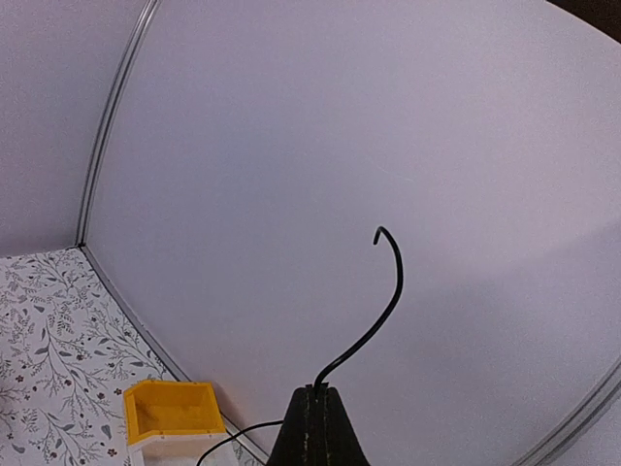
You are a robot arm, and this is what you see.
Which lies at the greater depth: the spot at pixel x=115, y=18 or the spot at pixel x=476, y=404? The spot at pixel x=115, y=18.
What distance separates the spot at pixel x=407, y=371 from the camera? 44.9 cm.
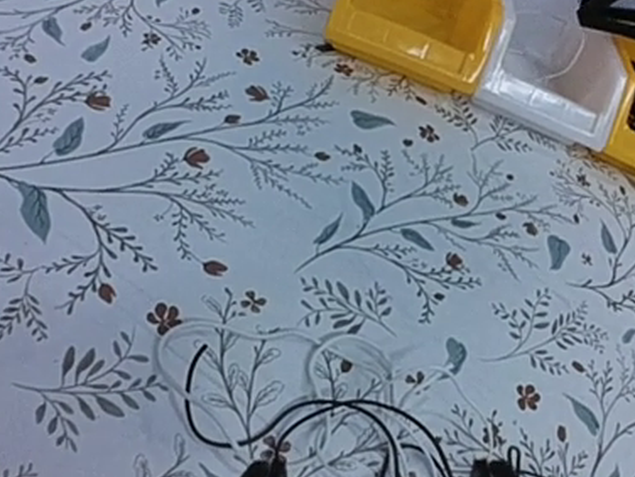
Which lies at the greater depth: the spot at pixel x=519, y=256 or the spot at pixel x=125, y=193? The spot at pixel x=519, y=256.
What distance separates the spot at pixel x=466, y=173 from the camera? 39.4 cm.
